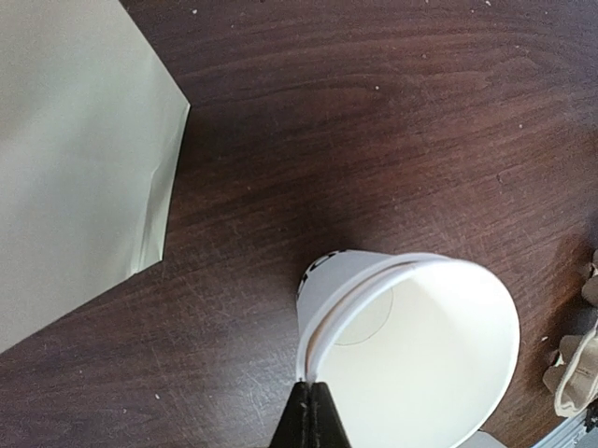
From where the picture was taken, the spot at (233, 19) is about 20 cm away.
